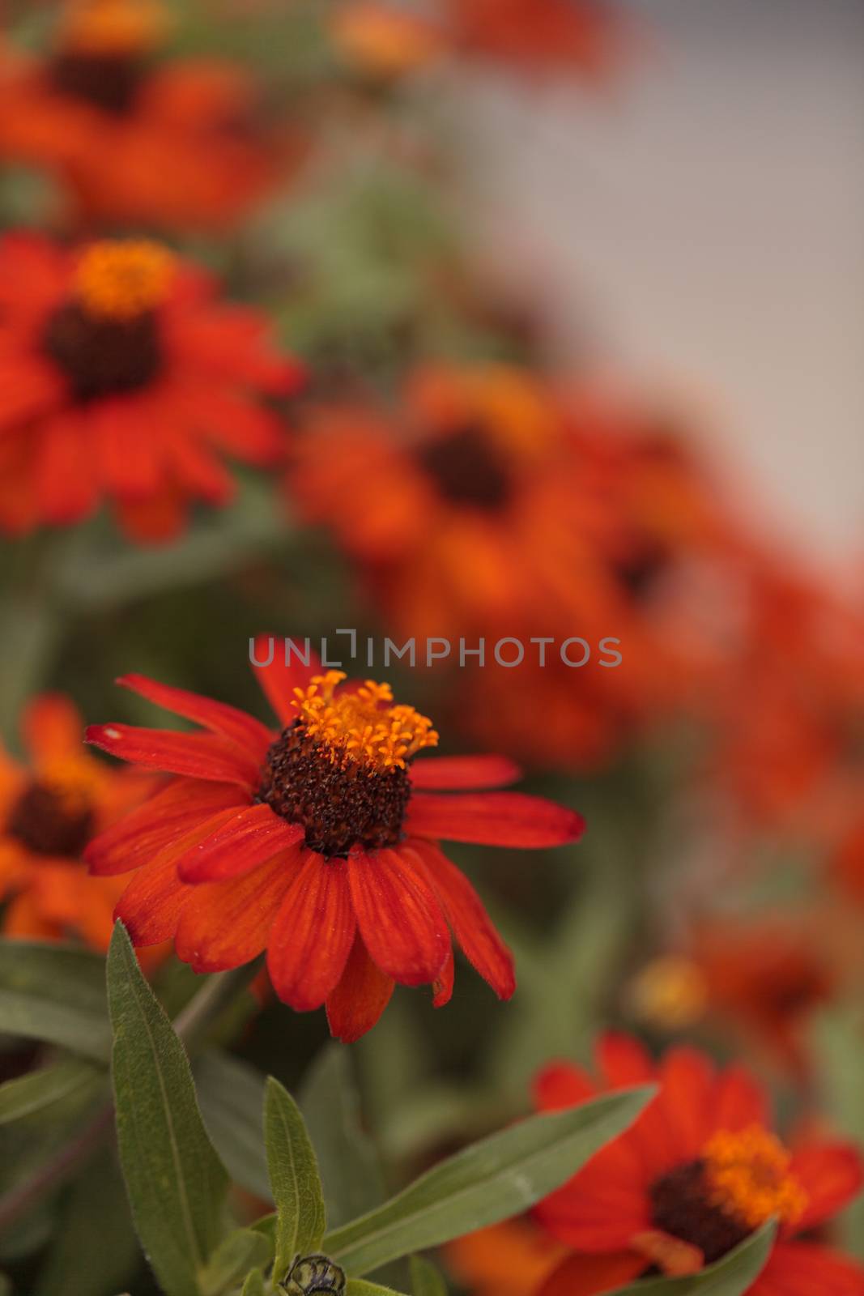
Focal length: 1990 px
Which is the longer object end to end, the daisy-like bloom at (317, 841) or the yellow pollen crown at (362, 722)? The daisy-like bloom
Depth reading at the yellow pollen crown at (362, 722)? 6.4 inches
